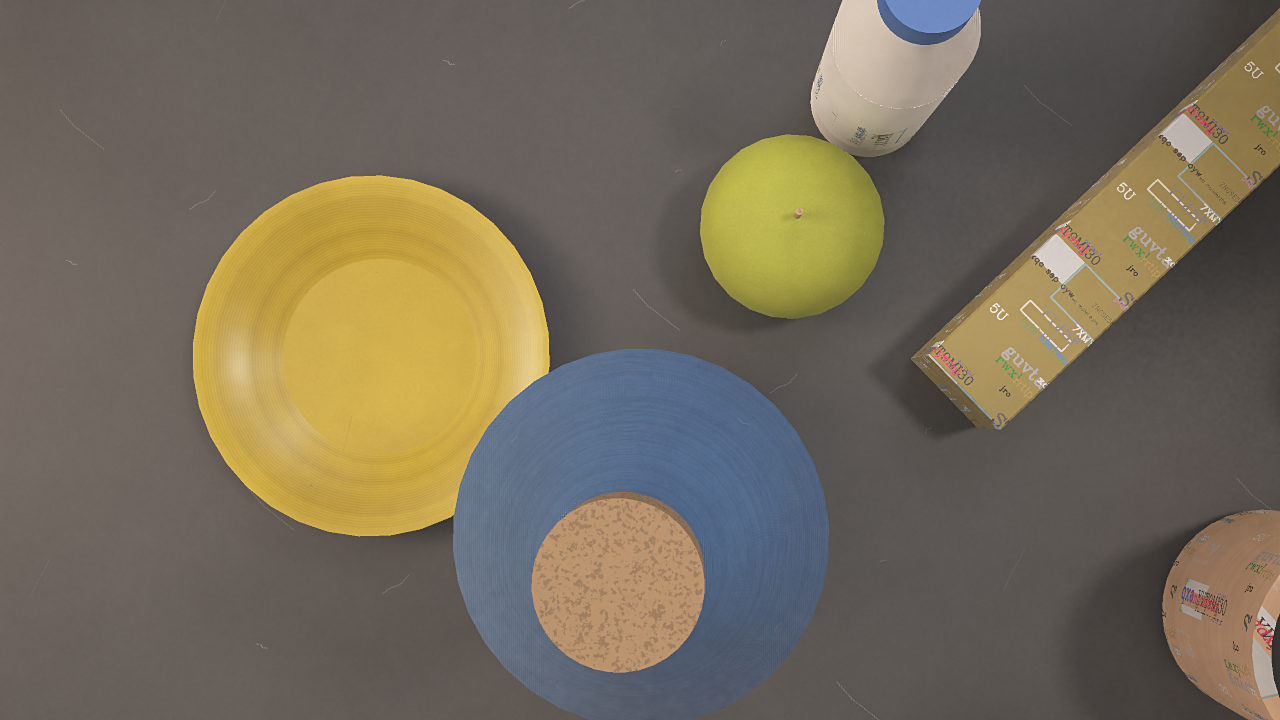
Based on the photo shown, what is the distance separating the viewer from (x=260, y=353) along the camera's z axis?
1.758 feet

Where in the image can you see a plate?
(364, 351)

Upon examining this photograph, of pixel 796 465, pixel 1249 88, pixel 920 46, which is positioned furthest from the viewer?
pixel 1249 88

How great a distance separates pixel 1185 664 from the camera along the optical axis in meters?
0.506

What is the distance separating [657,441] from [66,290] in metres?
0.378

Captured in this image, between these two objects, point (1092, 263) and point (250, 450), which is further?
point (250, 450)

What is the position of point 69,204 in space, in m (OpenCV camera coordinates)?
(-0.242, -0.066, 0.550)

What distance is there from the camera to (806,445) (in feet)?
1.747

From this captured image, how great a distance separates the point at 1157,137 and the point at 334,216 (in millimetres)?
323

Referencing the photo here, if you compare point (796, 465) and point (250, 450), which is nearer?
point (796, 465)

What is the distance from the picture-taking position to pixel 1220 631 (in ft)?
1.509

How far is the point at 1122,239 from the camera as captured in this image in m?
0.486

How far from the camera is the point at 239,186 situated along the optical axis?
547mm

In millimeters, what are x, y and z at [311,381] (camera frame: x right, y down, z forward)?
(-136, 9, 539)

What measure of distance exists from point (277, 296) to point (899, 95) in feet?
0.873

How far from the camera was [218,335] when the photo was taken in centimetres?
52.8

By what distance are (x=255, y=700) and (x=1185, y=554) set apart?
0.382 m

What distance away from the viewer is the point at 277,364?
0.539 meters
